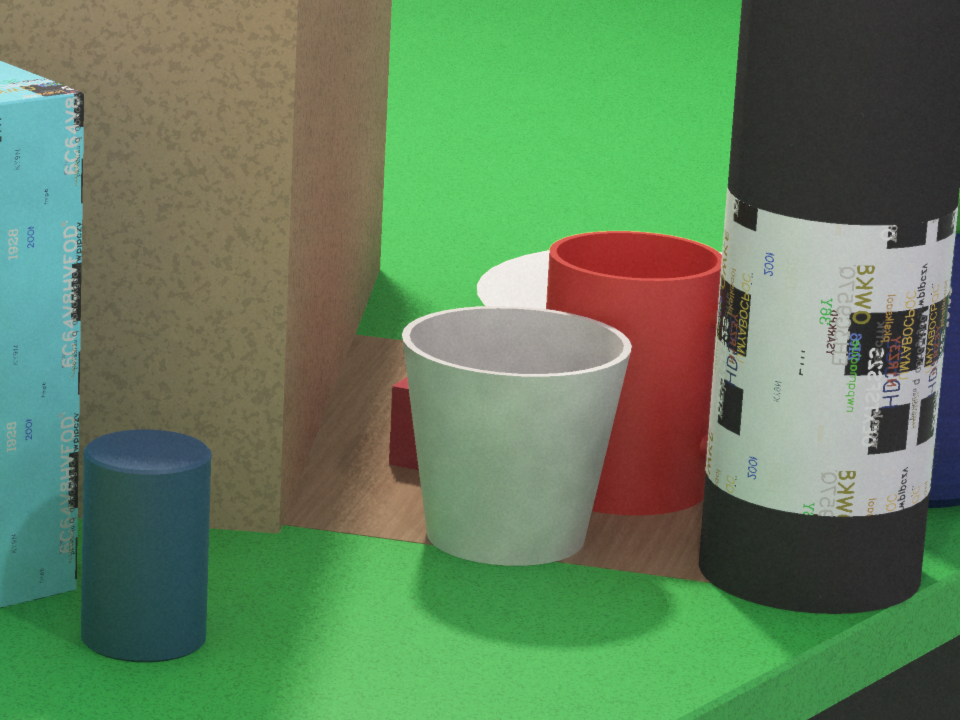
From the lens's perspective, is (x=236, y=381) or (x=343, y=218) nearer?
(x=236, y=381)

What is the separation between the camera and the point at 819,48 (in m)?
1.219

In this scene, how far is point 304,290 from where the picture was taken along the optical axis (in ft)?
4.473

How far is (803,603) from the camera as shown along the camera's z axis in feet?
4.209

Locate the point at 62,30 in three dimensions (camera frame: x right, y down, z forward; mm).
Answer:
(-160, -126, 1280)

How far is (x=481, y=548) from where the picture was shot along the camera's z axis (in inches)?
51.70

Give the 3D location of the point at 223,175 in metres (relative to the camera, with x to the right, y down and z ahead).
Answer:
(-0.099, -0.071, 1.293)

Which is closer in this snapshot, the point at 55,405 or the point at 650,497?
the point at 55,405

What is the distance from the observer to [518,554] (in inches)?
51.69

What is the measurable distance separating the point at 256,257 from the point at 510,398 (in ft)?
0.377

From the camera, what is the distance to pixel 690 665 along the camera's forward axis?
123.0 cm

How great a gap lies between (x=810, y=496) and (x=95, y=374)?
0.286 meters

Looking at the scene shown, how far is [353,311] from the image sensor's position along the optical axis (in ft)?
5.165

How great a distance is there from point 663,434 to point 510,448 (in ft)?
0.326

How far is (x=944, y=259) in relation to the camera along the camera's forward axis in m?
1.262

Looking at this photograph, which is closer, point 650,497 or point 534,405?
point 534,405

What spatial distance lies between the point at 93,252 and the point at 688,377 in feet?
0.815
